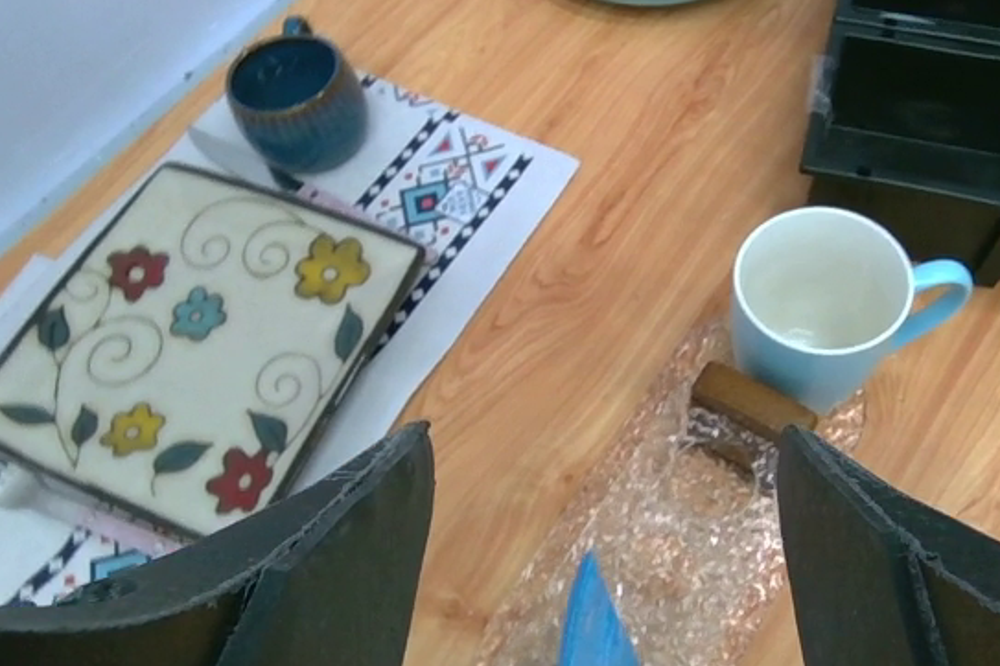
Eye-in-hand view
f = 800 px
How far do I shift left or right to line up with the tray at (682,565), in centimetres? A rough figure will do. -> right: 3
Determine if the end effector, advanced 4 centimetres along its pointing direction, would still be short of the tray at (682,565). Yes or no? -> yes
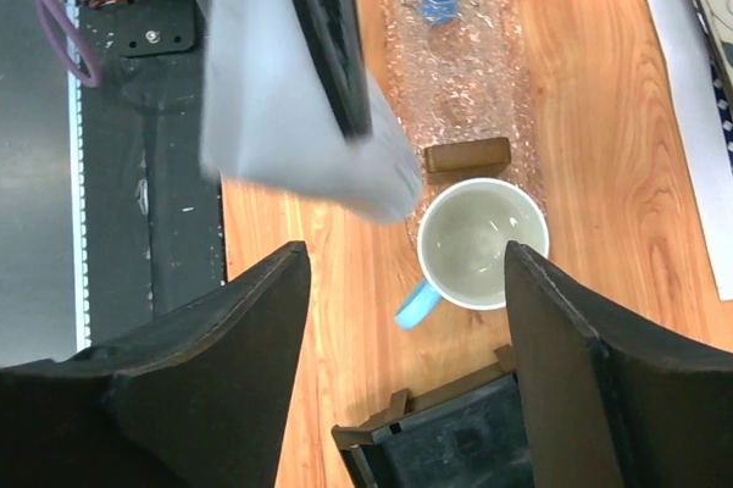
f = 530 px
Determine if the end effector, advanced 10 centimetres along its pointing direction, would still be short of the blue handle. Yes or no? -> no
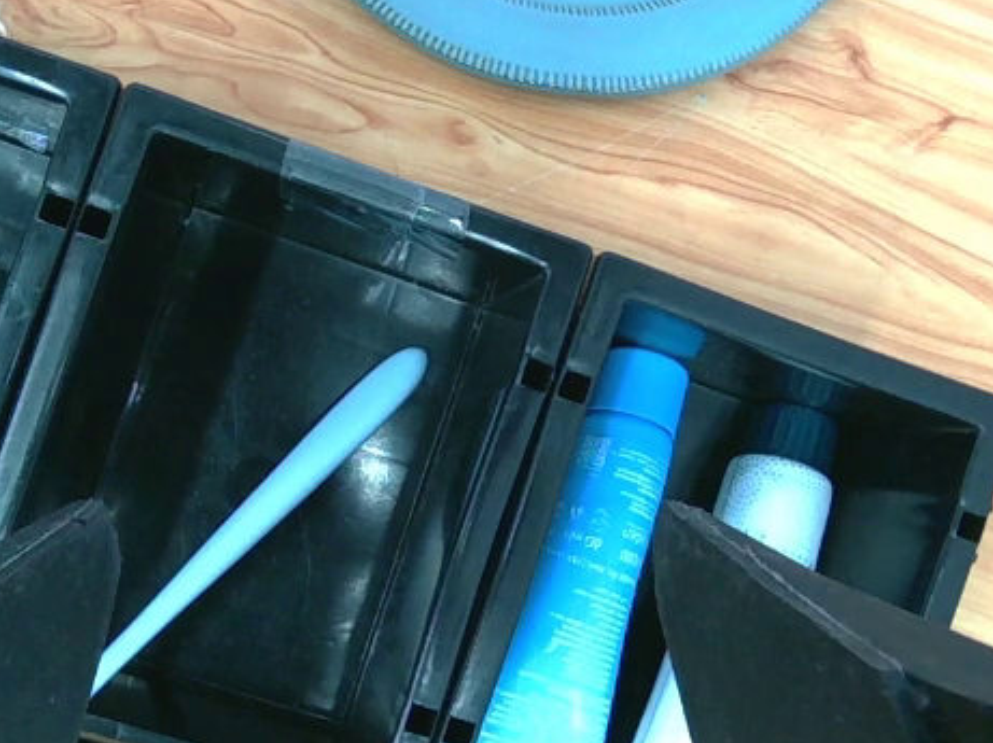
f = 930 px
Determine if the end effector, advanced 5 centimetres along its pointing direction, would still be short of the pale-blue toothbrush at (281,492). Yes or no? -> yes
